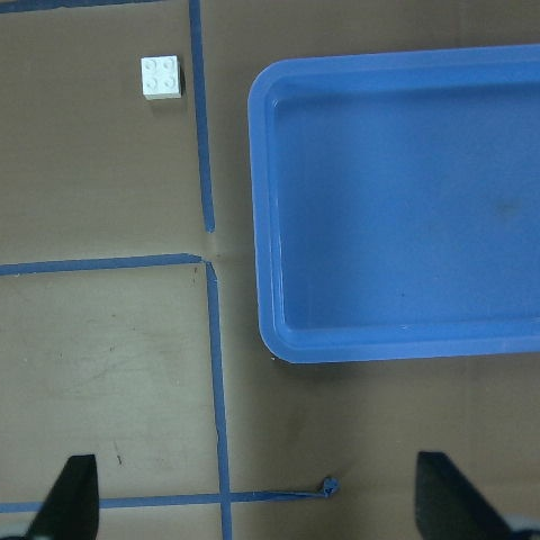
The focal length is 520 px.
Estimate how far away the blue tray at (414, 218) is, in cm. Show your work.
Actual size ≈ 26.6 cm
Edge pixels: (410, 51), (426, 356)
Apparent size = √((426 - 410)² + (356 - 51)²) = 305 px
Depth = focal length × actual size / apparent size = 520 × 26.6 / 305 = 45.4 cm
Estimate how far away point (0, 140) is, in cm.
49.9
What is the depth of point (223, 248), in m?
0.500
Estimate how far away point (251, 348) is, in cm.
50.6
